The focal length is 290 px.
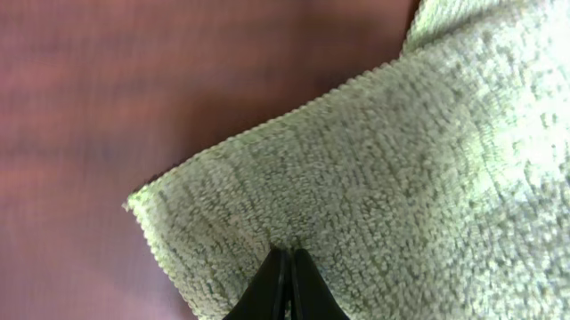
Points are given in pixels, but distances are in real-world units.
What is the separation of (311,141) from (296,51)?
0.030m

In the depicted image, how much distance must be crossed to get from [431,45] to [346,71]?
0.026 m

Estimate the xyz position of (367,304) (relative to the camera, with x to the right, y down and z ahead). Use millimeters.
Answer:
(25, 45, 90)

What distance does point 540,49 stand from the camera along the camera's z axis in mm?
85

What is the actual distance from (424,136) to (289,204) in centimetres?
4.6

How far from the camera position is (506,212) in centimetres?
8.7

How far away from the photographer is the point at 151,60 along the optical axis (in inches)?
3.62

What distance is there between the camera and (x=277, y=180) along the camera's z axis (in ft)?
0.300

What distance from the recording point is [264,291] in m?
0.065

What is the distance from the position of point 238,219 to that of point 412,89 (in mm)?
67

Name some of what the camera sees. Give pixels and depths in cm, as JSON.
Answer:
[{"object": "green cloth", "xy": [402, 160], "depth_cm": 8.8}]

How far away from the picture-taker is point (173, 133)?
94 mm

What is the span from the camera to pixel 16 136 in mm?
92

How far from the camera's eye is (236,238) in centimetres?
9.2

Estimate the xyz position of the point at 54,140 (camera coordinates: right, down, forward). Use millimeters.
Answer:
(-75, -7, 93)
